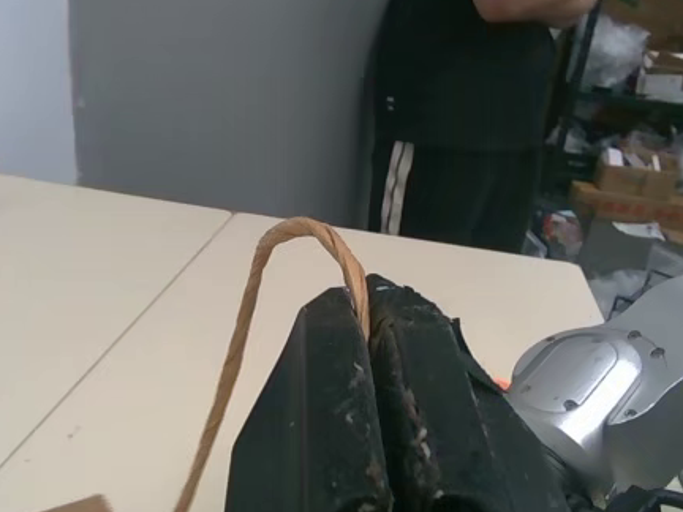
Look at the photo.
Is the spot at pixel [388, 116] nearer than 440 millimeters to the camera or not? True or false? False.
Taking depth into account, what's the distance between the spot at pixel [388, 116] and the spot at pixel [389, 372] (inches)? Close to 39.4 inches.
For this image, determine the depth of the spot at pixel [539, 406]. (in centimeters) It's 23.9 centimeters away.
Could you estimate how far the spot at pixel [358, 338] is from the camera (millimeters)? I'd estimate 75 millimeters.
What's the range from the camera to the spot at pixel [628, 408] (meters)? Around 0.233 meters.
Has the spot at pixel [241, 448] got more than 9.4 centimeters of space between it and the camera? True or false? False.
